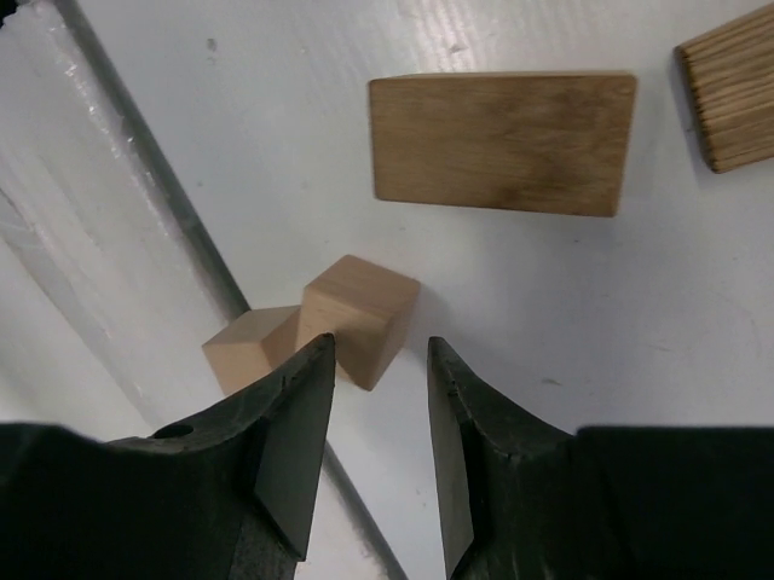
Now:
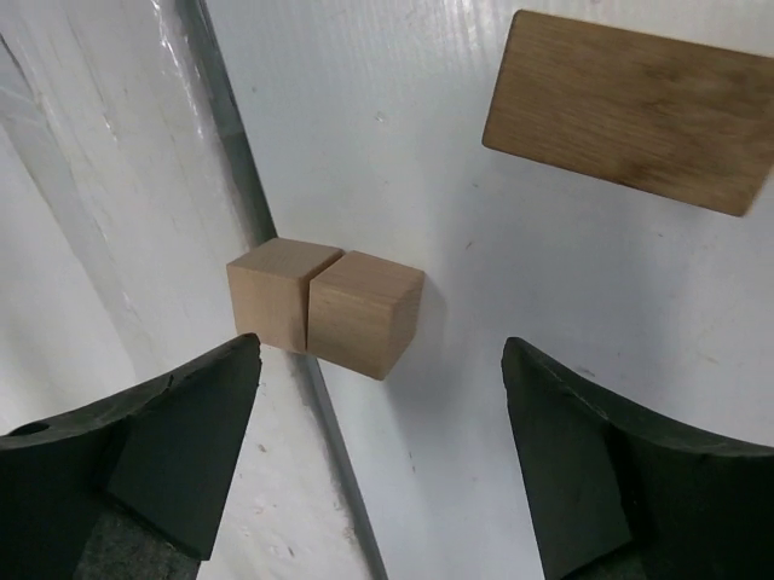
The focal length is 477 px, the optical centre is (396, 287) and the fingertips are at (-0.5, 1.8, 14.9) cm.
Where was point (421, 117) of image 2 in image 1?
[340, 179]
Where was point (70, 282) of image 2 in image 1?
[93, 379]
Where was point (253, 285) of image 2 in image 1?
[228, 358]
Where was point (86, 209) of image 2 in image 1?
[88, 314]
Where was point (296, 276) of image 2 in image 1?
[260, 338]
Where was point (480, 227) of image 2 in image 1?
[418, 265]
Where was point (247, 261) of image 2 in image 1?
[222, 337]
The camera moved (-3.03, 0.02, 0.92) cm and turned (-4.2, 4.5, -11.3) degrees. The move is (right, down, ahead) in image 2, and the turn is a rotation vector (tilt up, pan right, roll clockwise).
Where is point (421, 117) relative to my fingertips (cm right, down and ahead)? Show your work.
Match in image 1: (340, 179)
Lens distortion: small
Corrected for the turn = (340, 179) rotated by (4.2, -4.5, 11.3) degrees = (327, 127)
Disparity in x = 327 - 421 = -94 px
Pixels from centre = 327 - 396 = -69 px
Depth = (focal length × move right - pixels from centre × move ahead) / disparity = (477 × (-3.03) - (-69) × 0.92) / (-94) = (-1445.31 - (-63.48)) / (-94) = -1381.83 / (-94) = 14.7 cm
Right of the camera = (x - centre x) × depth / focal length = (421 - 396) × 14.7 / 477 = 0.8 cm
Down from the camera = (y - centre y) × depth / focal length = (117 - 287) × 14.7 / 477 = -5.2 cm
Offset = (right, down, depth) - fingertips = (0.8, -5.2, 14.7) - (-0.5, 1.8, 14.9) = (1.3, -7.0, -0.2) cm
Is that point where the fingertips would close? no
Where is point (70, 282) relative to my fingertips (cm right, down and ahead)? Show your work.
Match in image 1: (93, 379)
Lens distortion: small
Corrected for the turn = (93, 379) rotated by (4.2, -4.5, 11.3) degrees = (31, 280)
Disparity in x = 31 - 70 = -39 px
Pixels from centre = 31 - 396 = -365 px
Depth = (focal length × move right - pixels from centre × move ahead) / disparity = (477 × (-3.03) - (-365) × 0.92) / (-39) = (-1445.31 - (-335.8)) / (-39) = -1109.51 / (-39) = 28.4 cm
Right of the camera ≈ -19.7 cm
Down from the camera ≈ -0.3 cm
Offset = (right, down, depth) - fingertips = (-19.7, -0.3, 28.4) - (-0.5, 1.8, 14.9) = (-19.2, -2.1, 13.5) cm
Is that point where the fingertips would close? no
